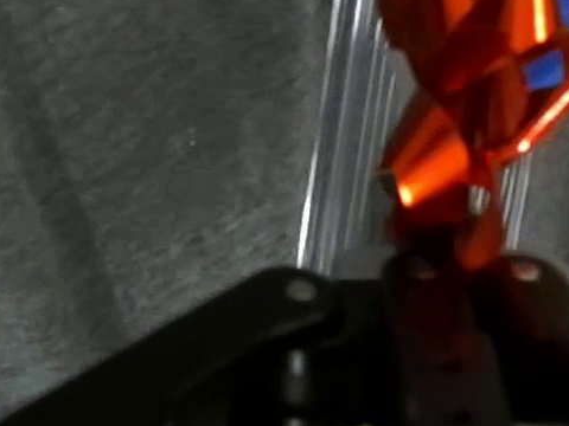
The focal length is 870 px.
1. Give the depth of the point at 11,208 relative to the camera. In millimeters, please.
around 191 millimeters
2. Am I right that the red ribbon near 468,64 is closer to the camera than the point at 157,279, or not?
yes
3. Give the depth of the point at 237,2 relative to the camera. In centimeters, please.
around 20.9 centimeters
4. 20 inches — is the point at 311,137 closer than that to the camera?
yes
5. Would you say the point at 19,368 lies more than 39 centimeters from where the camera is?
no
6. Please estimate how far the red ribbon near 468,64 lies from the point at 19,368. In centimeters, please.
around 12.9 centimeters
